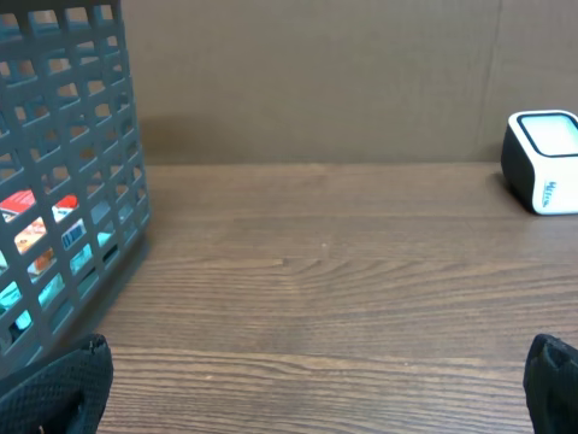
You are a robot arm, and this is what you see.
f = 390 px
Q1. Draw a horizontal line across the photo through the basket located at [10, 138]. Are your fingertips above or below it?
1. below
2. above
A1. 1

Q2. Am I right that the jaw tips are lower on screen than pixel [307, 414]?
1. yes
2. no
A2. 2

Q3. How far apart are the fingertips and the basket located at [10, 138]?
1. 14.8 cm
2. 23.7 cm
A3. 2

